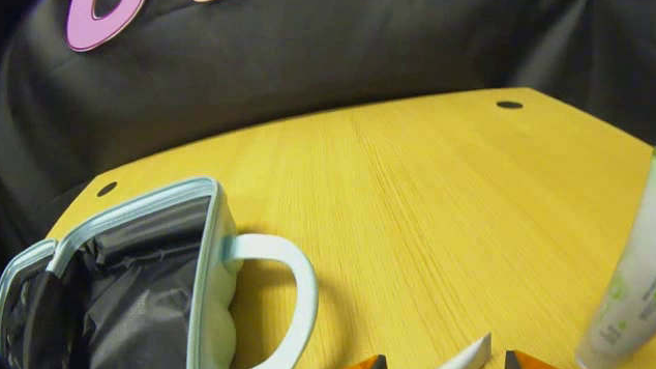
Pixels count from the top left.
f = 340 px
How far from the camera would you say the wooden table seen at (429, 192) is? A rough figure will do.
It's roughly 333mm from the lens.
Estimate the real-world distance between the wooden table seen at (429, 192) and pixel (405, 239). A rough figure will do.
It comes to 84mm.
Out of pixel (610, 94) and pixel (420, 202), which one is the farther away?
My answer is pixel (610, 94).
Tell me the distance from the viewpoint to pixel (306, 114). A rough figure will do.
It's roughly 696mm from the lens.
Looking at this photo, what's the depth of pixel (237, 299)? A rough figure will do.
248mm or so.
